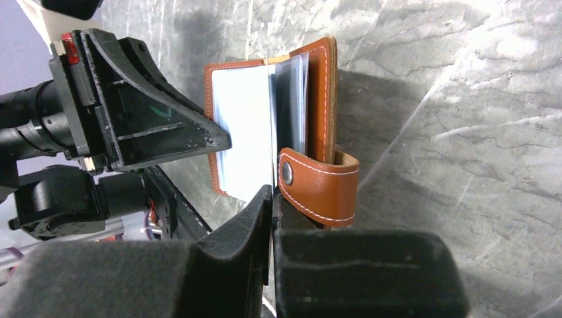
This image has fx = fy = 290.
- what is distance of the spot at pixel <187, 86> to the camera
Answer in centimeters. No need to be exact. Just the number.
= 29
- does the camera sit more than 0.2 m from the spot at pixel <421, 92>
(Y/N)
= N
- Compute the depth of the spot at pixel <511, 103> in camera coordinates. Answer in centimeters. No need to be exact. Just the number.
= 9
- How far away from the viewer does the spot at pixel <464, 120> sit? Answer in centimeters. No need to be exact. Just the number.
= 11
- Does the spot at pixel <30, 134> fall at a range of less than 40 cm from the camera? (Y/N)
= Y
